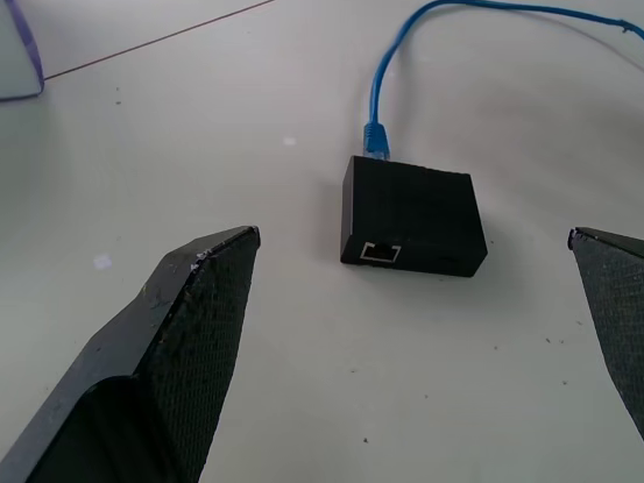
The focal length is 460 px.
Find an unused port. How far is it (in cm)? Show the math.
Location: (376, 253)
Opposite edges: (362, 250), (398, 255)
Span in the image = sqrt((398 - 362)^2 + (255 - 250)^2) = 36 px
Actual span ≈ 1.4 cm
Depth = focal length * actual span / span in the image = 460 * 1.4 / 36 = 17.9 cm
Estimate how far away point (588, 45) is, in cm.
36.0
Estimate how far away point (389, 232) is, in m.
0.171
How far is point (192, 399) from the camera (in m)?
0.068
